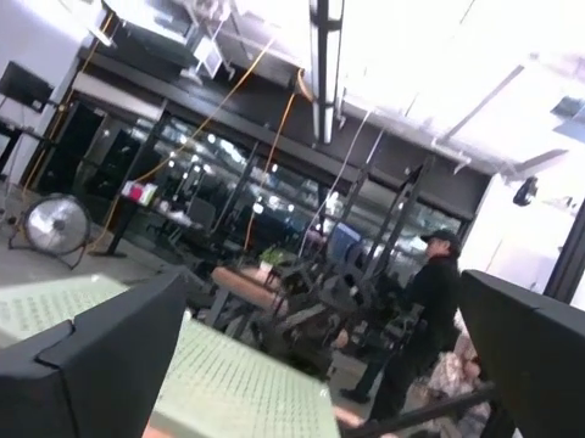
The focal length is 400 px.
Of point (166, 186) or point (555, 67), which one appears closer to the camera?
point (555, 67)

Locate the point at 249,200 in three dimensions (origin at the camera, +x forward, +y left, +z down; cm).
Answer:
(496.6, 54.4, -23.4)

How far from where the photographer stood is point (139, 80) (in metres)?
5.15

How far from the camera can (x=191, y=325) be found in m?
0.47

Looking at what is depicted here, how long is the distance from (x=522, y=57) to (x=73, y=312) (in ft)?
12.20

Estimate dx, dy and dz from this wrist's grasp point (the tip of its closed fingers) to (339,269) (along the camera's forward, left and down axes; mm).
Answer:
(553, -69, 65)

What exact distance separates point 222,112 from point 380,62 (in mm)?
2177

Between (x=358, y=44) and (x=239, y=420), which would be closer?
(x=239, y=420)

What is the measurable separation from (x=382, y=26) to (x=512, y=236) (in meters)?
2.91

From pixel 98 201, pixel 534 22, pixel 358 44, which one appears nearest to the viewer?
pixel 534 22

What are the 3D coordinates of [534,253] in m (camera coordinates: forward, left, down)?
(4.588, -2.820, 0.407)

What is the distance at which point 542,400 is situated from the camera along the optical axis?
77 millimetres

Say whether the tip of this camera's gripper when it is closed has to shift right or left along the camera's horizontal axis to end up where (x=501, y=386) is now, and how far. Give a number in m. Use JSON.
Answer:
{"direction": "right", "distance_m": 0.039}

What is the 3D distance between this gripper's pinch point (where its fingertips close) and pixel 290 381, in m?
0.35

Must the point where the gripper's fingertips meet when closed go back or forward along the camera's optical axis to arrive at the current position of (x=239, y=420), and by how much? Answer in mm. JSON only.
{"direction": "forward", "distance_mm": 184}

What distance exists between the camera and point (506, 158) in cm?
470.7

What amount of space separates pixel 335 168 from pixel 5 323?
16.257 feet

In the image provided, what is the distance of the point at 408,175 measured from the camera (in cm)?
505.5

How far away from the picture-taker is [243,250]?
4849 millimetres

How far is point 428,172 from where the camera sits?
508.0 centimetres

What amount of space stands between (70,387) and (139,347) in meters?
0.02

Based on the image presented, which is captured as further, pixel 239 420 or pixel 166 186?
pixel 166 186

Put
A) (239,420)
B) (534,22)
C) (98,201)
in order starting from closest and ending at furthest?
(239,420) → (534,22) → (98,201)

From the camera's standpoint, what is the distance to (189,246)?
193.33 inches

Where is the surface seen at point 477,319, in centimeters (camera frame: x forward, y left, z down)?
(9.6, -4.5, 2.5)

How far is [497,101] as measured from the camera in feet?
12.31

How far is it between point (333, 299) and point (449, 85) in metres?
3.84
